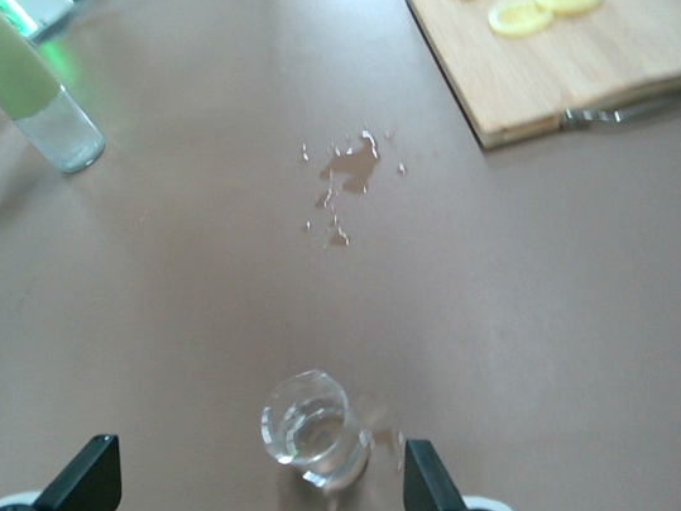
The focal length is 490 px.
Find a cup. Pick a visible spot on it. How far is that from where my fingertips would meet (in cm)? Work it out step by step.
Where the fingertips would meet: at (266, 449), depth: about 16.4 cm
Cup: at (313, 433), depth: about 30.4 cm
Forward = object depth - fingertip depth = 30.4 - 16.4 = 14.0 cm
Right of the fingertips: about 2.0 cm
Down from the fingertips: about 4.1 cm
Total distance = sqrt(forward^2 + right^2 + down^2) = sqrt(14.0^2 + 2.0^2 + 4.1^2) = 14.7 cm
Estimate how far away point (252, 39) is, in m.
0.67
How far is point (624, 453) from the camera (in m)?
0.25
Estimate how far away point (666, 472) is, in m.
0.24
